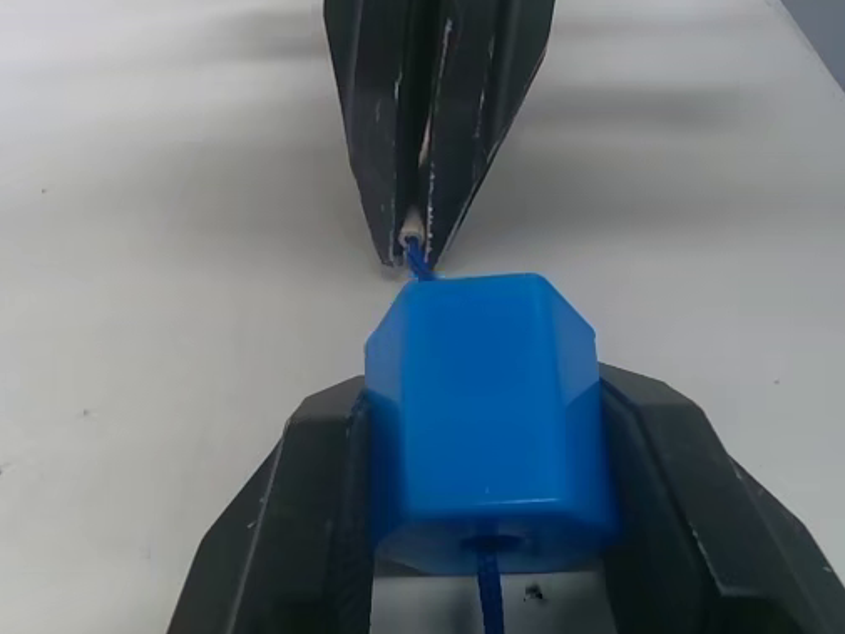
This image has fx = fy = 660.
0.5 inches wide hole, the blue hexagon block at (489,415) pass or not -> no
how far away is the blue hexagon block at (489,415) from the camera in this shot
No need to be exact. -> approx. 8 centimeters
